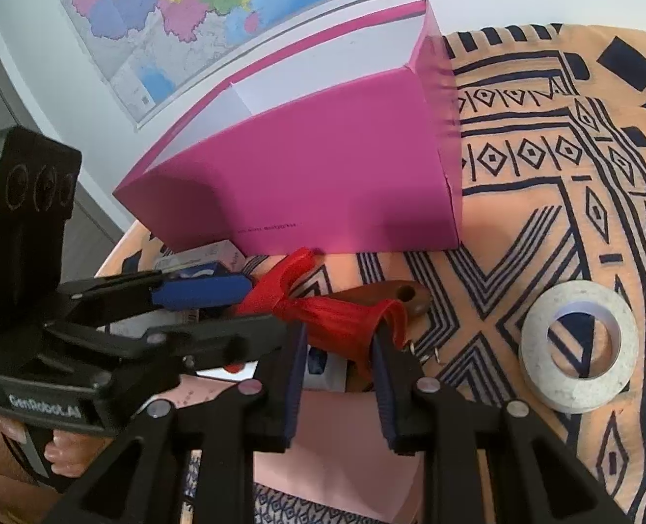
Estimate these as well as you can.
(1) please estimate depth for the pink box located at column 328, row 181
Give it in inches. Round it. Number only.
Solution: 6
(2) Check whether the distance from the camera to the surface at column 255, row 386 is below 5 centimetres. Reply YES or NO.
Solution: NO
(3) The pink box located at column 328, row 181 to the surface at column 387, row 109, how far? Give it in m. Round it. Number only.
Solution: 0.05
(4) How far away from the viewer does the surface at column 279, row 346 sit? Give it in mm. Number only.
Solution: 110
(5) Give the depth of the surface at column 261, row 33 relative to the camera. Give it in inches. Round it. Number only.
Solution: 13
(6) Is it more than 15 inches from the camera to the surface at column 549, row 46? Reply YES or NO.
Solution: NO
